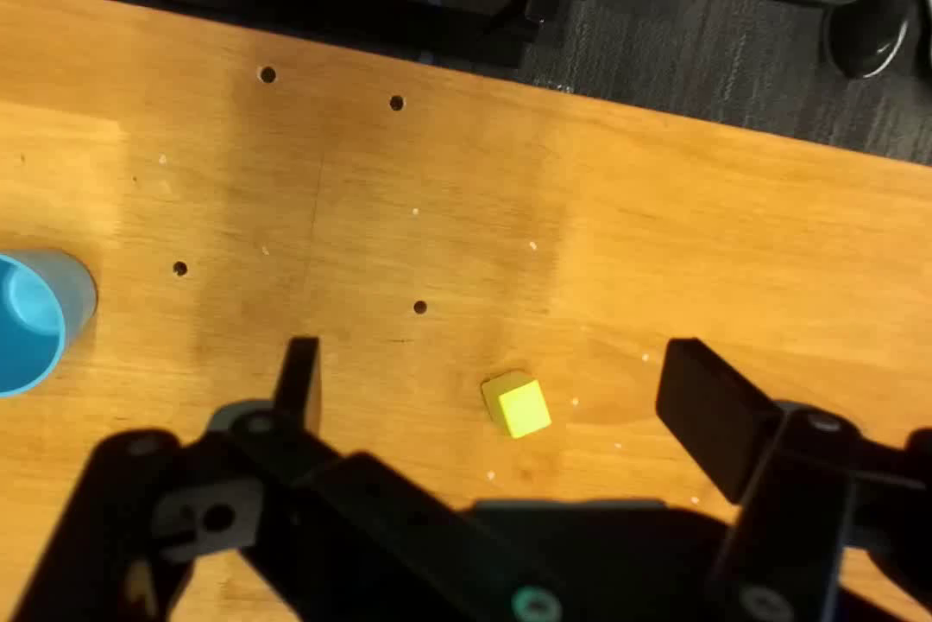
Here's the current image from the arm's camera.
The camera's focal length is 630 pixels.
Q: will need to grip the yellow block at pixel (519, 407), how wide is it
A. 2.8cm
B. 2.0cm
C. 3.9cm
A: C
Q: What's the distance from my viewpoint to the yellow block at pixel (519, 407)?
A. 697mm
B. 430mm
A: B
